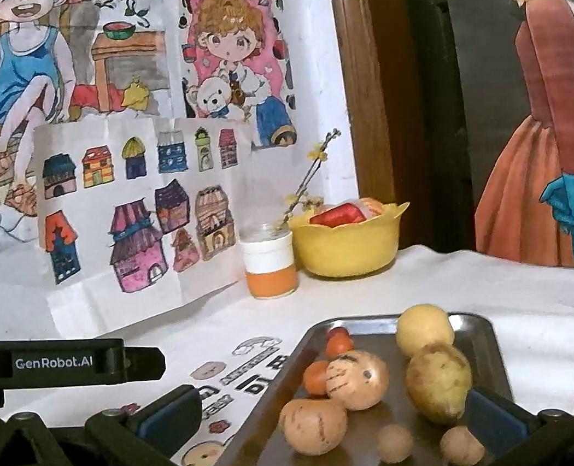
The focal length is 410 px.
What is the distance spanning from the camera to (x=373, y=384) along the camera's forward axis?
29.7 centimetres

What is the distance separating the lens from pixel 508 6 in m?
0.72

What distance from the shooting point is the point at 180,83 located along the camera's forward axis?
0.56m

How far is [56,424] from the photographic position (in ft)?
1.10

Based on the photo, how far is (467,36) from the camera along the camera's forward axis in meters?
0.79

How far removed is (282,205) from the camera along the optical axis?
738mm

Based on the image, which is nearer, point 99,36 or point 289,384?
point 289,384

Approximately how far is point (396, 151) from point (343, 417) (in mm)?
620

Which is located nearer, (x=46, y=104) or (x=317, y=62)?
(x=46, y=104)

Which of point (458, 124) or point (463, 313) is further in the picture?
point (458, 124)

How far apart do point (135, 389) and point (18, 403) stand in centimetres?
15.3

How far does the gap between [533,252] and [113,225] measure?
2.775 feet

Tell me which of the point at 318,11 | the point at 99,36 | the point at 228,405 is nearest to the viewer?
the point at 228,405

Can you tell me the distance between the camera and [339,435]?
0.25 metres

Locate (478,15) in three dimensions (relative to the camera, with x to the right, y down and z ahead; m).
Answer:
(0.411, -0.515, 0.766)

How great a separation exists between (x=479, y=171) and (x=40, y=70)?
0.86 meters

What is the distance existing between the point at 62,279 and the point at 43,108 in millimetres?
204

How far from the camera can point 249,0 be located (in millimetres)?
659

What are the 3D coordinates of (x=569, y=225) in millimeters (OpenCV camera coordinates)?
(618, -36, 749)

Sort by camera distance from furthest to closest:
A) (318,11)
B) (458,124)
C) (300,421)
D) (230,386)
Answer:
(458,124)
(318,11)
(230,386)
(300,421)

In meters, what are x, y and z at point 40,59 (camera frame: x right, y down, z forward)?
(-0.297, -0.217, 0.394)

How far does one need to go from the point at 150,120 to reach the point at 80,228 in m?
0.17

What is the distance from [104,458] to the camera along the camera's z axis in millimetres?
70
